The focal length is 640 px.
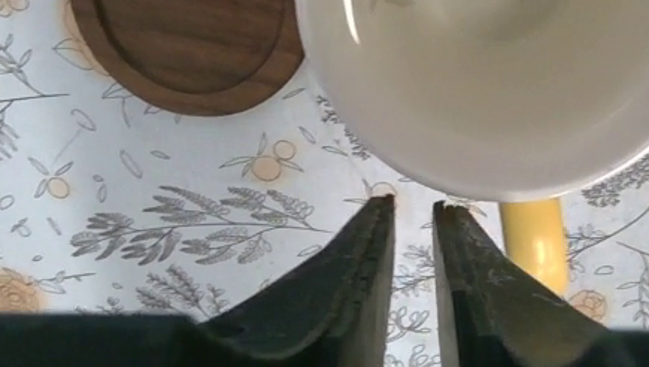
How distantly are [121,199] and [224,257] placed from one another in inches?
1.89

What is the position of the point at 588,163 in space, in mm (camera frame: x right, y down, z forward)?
(52, -4, 120)

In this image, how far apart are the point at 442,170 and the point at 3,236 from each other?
0.235m

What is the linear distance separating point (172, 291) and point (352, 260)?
203mm

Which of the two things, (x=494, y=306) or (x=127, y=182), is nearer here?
(x=494, y=306)

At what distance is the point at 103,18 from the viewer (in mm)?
243

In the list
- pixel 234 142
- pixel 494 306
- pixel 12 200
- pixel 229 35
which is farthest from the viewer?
pixel 12 200

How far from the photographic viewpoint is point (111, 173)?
0.275m

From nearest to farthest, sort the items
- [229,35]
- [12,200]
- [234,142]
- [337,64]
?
[337,64] < [229,35] < [234,142] < [12,200]

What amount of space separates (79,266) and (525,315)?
0.831ft

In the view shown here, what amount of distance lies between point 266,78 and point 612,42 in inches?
5.37

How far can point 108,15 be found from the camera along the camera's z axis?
0.242 m

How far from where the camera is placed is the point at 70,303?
1.003 ft

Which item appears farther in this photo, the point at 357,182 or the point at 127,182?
the point at 127,182

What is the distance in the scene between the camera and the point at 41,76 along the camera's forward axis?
264mm

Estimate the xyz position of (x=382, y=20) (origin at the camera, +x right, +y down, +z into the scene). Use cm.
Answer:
(1.3, -3.6, 13.7)

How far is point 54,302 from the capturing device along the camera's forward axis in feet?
1.009

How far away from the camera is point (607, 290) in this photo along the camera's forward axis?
24.9 centimetres

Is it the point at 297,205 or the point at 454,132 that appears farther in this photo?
the point at 297,205

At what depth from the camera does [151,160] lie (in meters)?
0.269

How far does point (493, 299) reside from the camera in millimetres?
86

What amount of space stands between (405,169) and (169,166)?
0.527 feet

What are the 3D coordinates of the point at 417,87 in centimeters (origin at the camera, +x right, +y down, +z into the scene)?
(2.0, -2.1, 13.8)
